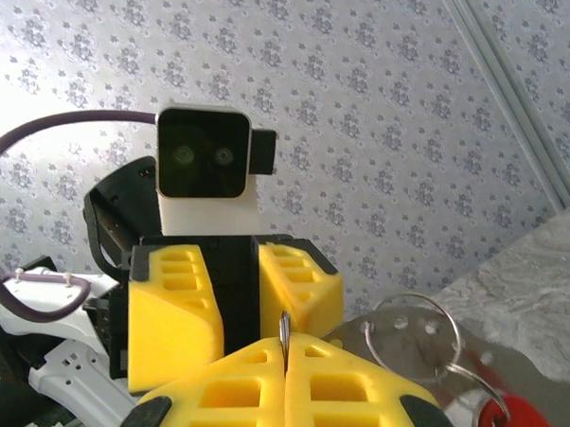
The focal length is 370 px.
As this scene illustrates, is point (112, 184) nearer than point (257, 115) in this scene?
Yes

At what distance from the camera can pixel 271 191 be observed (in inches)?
28.32

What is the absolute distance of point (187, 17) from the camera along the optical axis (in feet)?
2.223

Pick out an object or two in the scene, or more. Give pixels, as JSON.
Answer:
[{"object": "red-headed key", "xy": [504, 425]}]

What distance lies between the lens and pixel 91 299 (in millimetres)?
323

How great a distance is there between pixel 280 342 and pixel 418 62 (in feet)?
2.477

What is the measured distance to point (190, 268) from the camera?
5.24 inches

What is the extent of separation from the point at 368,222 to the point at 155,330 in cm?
66.7

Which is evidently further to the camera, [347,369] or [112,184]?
[112,184]

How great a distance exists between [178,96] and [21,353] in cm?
48.1

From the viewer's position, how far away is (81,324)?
12.65 inches

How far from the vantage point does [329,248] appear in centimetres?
74.0

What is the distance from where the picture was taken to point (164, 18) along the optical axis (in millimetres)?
675

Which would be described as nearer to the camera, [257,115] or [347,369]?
[347,369]

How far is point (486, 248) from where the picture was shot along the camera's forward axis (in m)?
0.764

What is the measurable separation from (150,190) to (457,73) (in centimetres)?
69.3

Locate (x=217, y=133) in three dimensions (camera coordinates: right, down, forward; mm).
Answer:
(-32, -37, 173)

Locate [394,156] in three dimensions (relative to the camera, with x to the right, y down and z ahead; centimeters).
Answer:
(21.6, -11.2, 73.2)
